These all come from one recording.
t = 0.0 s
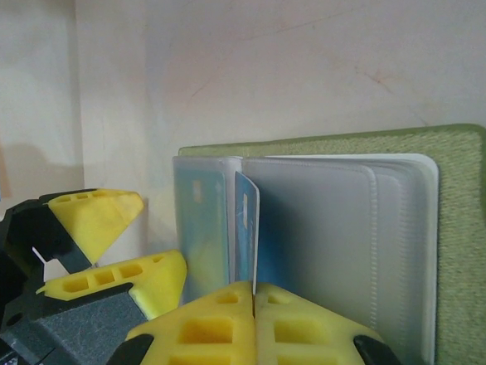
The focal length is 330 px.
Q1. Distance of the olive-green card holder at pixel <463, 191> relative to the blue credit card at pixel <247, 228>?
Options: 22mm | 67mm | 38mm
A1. 67mm

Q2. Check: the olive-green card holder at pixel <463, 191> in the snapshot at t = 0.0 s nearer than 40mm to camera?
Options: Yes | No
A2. No

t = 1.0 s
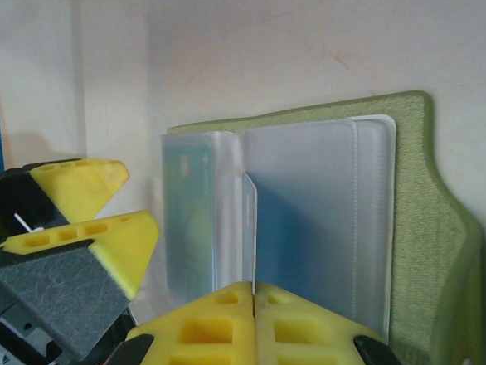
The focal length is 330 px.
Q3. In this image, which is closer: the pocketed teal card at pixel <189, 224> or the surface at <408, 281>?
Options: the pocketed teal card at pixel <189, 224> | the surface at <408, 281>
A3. the surface at <408, 281>

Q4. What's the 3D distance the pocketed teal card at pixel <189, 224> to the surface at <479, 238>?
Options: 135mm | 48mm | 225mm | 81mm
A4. 135mm

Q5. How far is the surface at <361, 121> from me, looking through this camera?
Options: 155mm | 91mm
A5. 91mm

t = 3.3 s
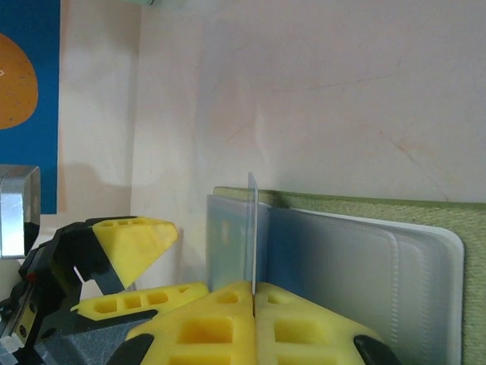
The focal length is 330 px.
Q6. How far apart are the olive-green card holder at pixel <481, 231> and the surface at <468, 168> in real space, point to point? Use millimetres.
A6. 13mm

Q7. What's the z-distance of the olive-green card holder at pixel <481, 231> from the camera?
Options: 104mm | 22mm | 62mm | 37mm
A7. 62mm

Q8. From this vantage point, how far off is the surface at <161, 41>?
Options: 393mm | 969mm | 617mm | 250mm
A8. 393mm

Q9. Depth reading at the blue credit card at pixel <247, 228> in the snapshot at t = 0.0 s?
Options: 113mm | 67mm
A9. 113mm

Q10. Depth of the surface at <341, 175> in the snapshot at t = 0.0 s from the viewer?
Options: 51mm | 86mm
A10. 86mm

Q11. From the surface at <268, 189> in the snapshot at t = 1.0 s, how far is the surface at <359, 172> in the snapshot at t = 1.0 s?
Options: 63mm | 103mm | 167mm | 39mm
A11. 39mm

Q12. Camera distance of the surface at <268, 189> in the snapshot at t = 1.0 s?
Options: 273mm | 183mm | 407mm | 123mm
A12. 123mm

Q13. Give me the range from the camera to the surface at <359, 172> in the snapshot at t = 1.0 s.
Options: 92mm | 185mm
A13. 92mm

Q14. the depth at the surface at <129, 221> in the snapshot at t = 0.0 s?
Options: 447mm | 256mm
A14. 256mm

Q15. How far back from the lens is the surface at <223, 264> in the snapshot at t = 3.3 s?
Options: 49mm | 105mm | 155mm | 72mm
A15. 155mm

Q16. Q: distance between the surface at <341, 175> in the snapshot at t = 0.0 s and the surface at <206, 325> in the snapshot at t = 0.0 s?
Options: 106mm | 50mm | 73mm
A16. 50mm

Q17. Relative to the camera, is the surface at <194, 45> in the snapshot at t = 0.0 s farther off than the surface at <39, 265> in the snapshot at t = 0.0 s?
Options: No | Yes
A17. No

